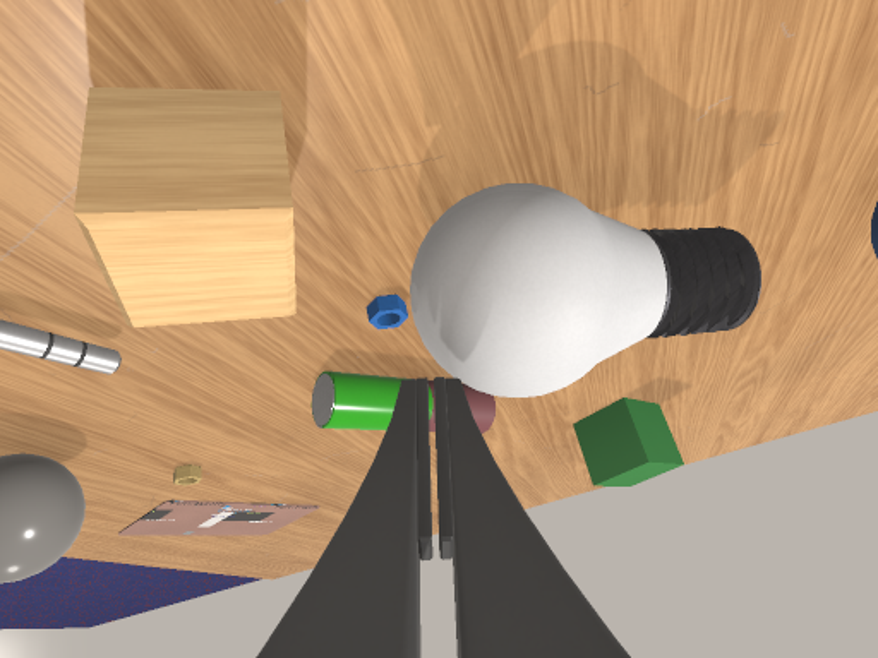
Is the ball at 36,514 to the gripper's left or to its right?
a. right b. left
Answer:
b.
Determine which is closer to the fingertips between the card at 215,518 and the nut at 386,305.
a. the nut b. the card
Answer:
a.
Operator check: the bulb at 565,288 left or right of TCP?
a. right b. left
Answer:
a.
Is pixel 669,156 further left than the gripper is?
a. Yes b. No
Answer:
b.
